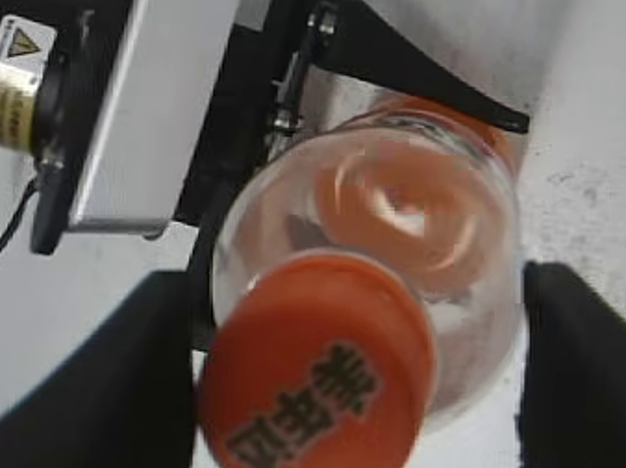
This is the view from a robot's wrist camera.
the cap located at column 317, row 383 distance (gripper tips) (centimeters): 0.8
